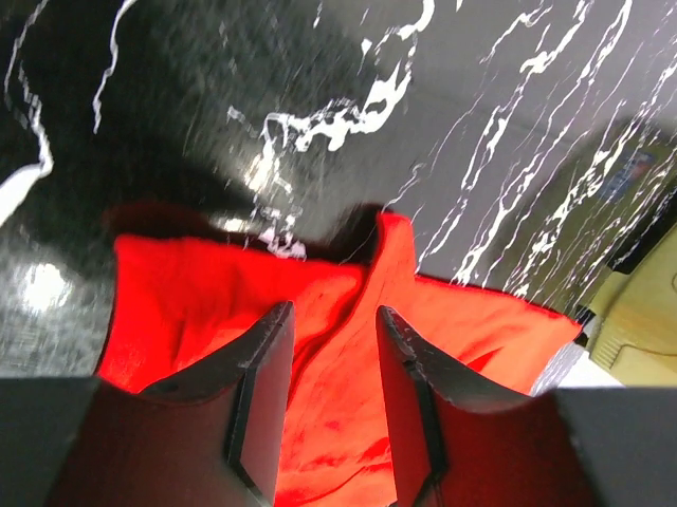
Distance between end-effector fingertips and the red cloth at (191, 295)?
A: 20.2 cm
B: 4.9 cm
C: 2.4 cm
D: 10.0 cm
B: 4.9 cm
